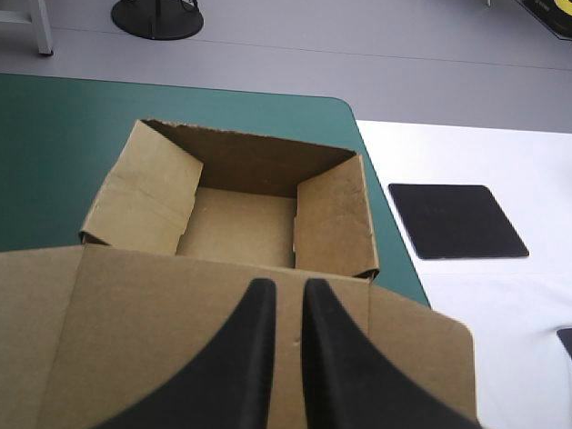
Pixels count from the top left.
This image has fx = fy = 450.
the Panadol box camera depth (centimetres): No Panadol box in view
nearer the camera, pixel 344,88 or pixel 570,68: pixel 344,88
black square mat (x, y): 456,222
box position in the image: 241,231
